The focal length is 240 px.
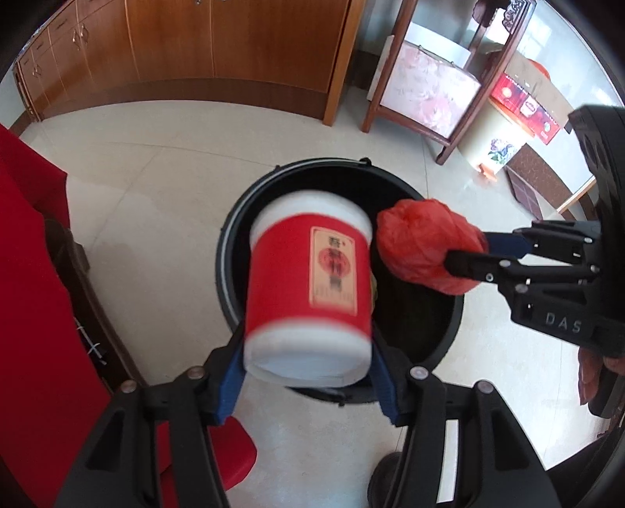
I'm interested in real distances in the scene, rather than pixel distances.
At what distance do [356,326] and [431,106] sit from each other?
0.76 metres

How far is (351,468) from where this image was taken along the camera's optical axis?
0.33 metres

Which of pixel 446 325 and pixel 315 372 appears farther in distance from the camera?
pixel 446 325

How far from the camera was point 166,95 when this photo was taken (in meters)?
0.64

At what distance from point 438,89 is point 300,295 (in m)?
0.74

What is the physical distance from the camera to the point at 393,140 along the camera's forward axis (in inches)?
26.64

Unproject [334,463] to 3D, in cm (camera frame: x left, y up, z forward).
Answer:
(-5.4, -36.4, 32.8)

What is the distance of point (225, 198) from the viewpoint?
1.666ft

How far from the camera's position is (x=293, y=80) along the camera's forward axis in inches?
21.44

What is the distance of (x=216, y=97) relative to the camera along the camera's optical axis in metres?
0.64

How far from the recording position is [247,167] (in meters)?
0.55

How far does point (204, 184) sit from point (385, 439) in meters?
0.69

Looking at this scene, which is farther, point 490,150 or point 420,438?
point 490,150

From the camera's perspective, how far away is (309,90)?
1.868 feet

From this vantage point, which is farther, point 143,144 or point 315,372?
point 143,144

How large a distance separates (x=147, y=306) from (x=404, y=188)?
483 mm

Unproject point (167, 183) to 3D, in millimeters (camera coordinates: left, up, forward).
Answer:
(349, 213, 508)

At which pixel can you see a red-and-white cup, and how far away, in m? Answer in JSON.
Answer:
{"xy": [309, 289], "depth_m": 0.084}
